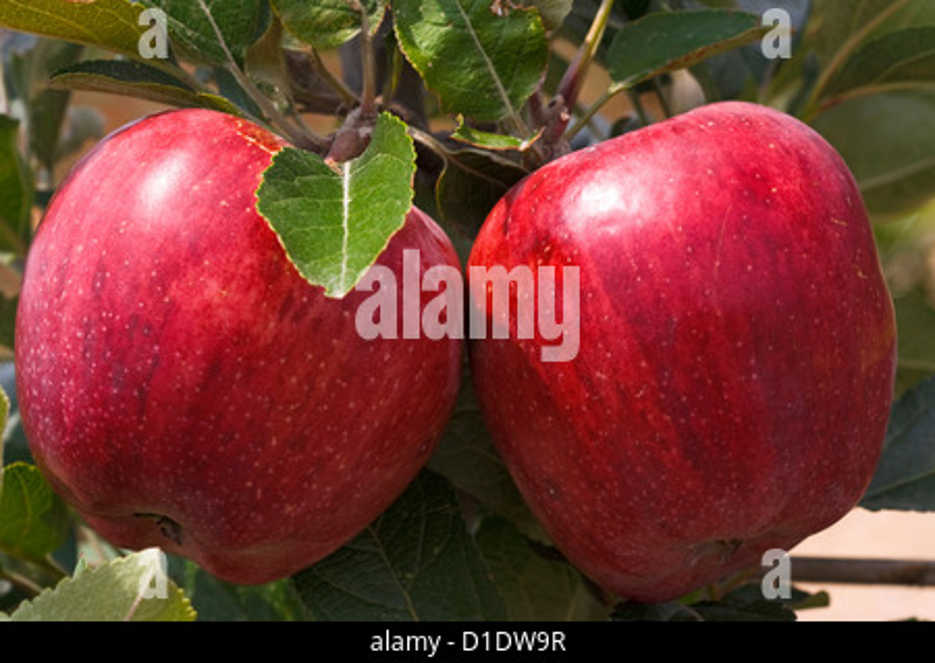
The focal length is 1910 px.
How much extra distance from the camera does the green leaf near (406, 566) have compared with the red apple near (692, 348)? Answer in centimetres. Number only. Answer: 6.2
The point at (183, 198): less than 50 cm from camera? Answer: yes
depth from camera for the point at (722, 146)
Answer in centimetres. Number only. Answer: 30.9
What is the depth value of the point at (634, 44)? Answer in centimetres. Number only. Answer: 33.8
